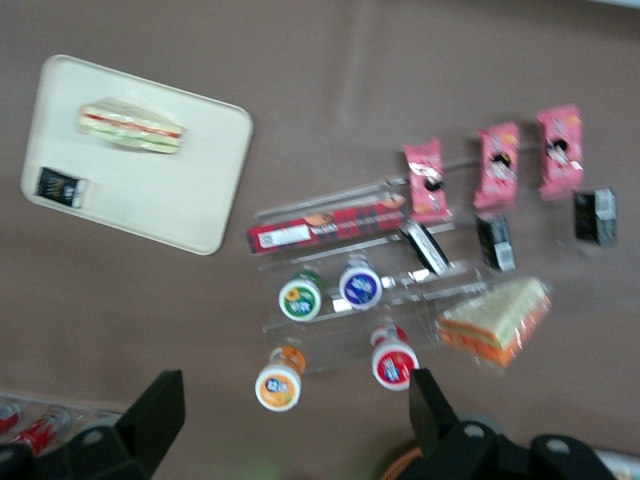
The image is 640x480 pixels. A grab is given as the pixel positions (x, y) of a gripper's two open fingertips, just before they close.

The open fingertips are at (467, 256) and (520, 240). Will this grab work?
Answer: Yes

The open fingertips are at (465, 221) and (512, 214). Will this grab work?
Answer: Yes

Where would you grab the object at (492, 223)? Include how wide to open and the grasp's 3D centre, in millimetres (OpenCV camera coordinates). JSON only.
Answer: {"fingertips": [[470, 246], [514, 235]], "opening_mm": 63, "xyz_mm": [239, 0, 545]}

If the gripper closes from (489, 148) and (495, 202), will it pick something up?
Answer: No

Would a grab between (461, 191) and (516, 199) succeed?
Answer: No

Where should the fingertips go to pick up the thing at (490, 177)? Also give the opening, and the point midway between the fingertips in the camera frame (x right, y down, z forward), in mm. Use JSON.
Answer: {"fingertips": [[464, 174], [519, 177]], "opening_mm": 86, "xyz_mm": [267, -103, 609]}

